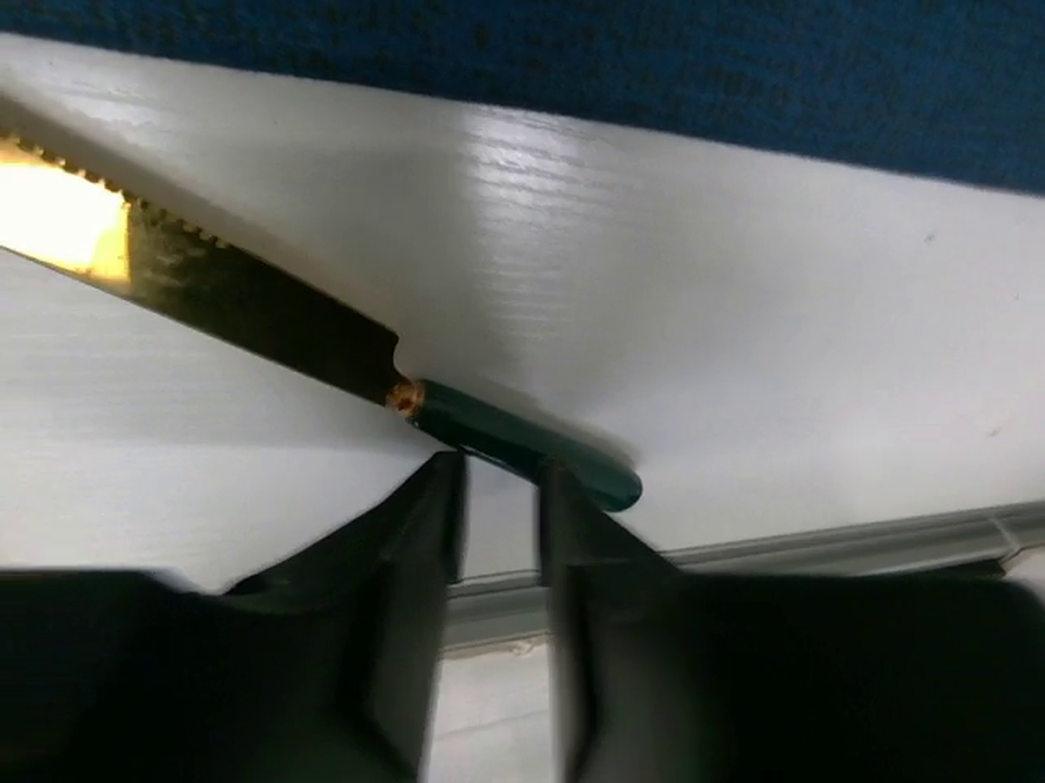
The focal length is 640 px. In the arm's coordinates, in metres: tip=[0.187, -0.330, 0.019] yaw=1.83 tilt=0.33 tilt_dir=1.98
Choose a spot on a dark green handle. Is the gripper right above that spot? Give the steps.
Dark green handle: at (520, 441)
Where the gripper would land: (495, 466)
Gap right in the picture ≈ 0.007 m
Gap up in the picture ≈ 0.005 m
Picture right, in the arm's axes = (cos(yaw), sin(yaw)) = (cos(1.83), sin(1.83)) = (-0.256, 0.967)
Picture up, in the arm's axes = (-sin(yaw), cos(yaw)) = (-0.967, -0.256)
Move = gap right * picture right + gap up * picture up = 0.007 * (-0.256, 0.967) + 0.005 * (-0.967, -0.256) = (-0.007, 0.005) m
New position = tip + move = (0.187, -0.330) + (-0.007, 0.005) = (0.180, -0.325) m
Length of the move = sqrt((-0.007)^2 + 0.005^2) = 0.009 m
Lined up (within 0.02 m)? 0.009 < 0.02, so yes
